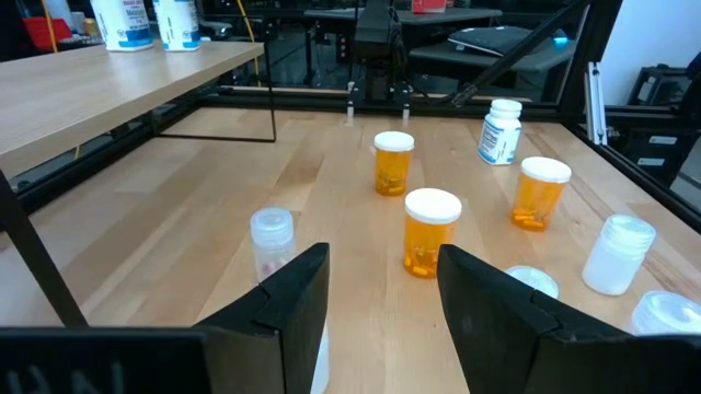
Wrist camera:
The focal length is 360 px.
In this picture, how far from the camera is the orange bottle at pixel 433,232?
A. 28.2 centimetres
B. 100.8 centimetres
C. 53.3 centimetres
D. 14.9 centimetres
A
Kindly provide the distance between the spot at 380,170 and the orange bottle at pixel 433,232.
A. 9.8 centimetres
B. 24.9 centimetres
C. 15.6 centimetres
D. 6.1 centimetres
C
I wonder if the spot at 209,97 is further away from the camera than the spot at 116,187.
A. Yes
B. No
A
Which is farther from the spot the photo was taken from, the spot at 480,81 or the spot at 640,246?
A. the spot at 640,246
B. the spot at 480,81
B
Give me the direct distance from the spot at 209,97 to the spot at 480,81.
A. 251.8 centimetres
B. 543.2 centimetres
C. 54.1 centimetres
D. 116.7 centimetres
C
